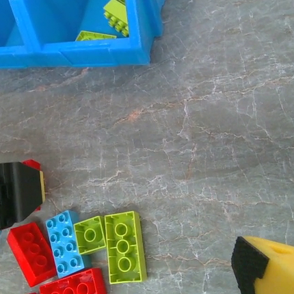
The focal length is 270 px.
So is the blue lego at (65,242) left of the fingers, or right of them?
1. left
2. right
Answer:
1
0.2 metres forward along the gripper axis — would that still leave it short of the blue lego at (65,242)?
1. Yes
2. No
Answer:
2
